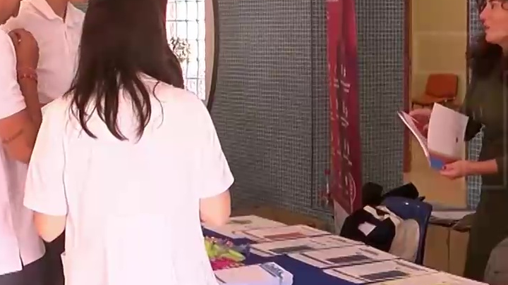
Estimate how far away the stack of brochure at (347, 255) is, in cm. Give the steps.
Opposite edges: (288, 254), (394, 257)
Real size ≈ 32.8 cm
Size in the image = √((394 - 288)² + (257 - 254)²) = 106 px
Focal length ≈ 990 px
Distance from the camera = focal length · real size / size in the image = 990 · 32.8 / 106 = 306.3 cm
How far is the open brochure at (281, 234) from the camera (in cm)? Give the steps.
Opposite edges: (249, 240), (327, 231)
Real size ≈ 27.0 cm
Size in the image = √((327 - 249)² + (240 - 231)²) = 79 px
Distance from the camera = focal length · real size / size in the image = 990 · 27.0 / 79 = 338.4 cm
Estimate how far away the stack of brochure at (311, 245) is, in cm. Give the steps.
Opposite edges: (251, 253), (358, 242)
Real size ≈ 34.6 cm
Size in the image = √((358 - 251)² + (253 - 242)²) = 108 px
Distance from the camera = focal length · real size / size in the image = 990 · 34.6 / 108 = 317.2 cm
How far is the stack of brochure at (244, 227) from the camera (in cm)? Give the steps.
Opposite edges: (204, 225), (285, 225)
Real size ≈ 28.8 cm
Size in the image = 285 - 204 = 81 px
Distance from the camera = focal length · real size / size in the image = 990 · 28.8 / 81 = 352.0 cm
